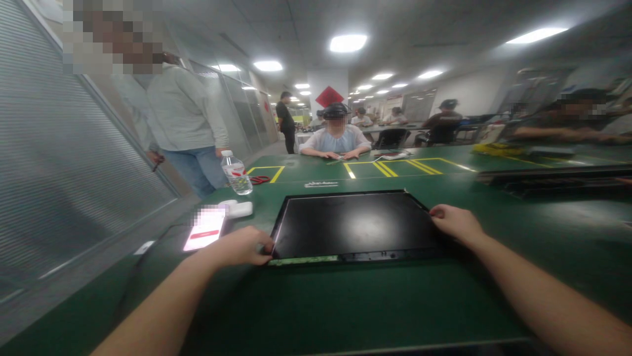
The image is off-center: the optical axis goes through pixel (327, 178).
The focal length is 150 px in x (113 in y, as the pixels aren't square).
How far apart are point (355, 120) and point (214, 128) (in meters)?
3.485

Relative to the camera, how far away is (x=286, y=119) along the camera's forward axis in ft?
8.843

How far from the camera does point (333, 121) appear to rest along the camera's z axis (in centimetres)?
116.4

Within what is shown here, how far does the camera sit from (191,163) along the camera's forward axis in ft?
3.602

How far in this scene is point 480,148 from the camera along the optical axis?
1.053 metres

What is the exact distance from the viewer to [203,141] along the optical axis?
98.1 centimetres

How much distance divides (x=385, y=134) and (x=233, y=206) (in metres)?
2.370

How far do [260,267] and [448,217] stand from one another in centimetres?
42.5

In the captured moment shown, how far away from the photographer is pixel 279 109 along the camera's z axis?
8.256 ft

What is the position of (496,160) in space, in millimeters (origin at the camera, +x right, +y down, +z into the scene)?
(1004, -139, 918)

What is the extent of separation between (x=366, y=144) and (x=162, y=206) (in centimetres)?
232.1

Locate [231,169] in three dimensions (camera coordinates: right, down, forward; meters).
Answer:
(-0.335, -0.041, 0.541)

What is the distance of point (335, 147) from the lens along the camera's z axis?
1287 mm

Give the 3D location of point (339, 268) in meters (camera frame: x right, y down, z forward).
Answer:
(0.024, 0.231, 0.297)

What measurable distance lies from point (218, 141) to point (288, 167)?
0.532 m

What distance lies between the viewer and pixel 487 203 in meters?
0.610

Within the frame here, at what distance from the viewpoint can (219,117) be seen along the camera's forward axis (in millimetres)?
1018
